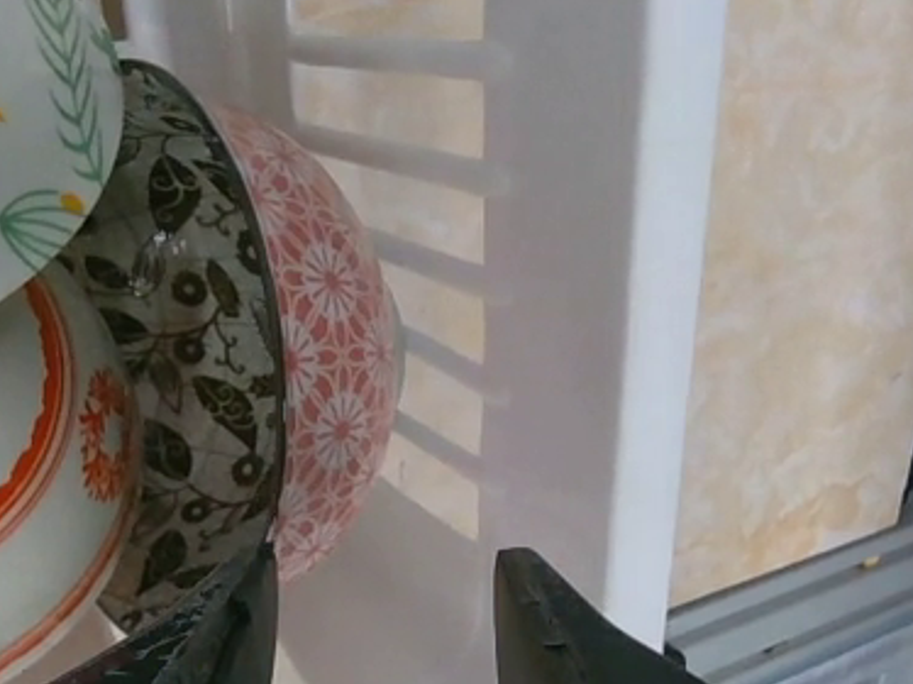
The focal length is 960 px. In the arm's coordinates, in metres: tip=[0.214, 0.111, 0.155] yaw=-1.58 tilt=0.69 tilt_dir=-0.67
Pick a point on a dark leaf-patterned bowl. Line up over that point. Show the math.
Dark leaf-patterned bowl: pixel (164, 257)
Where the gripper would land: (319, 506)
Error right in the image ≈ -0.019 m
Error up in the image ≈ 0.042 m
Image right, in the arm's axes = (cos(yaw), sin(yaw)) = (cos(-1.58), sin(-1.58)) = (-0.009, -1.000)
Image up, in the arm's axes = (-sin(yaw), cos(yaw)) = (1.000, -0.009)
Move = error right × image right + error up × image up = -0.019 × (-0.009, -1.000) + 0.042 × (1.000, -0.009) = (0.042, 0.019) m
New position = tip + move = (0.214, 0.111) + (0.042, 0.019) = (0.256, 0.130) m
Length of the move = √(0.042² + 0.019²) = 0.046 m
Lined up before the move (within 0.02 m)? 0.046 ≥ 0.02, so no
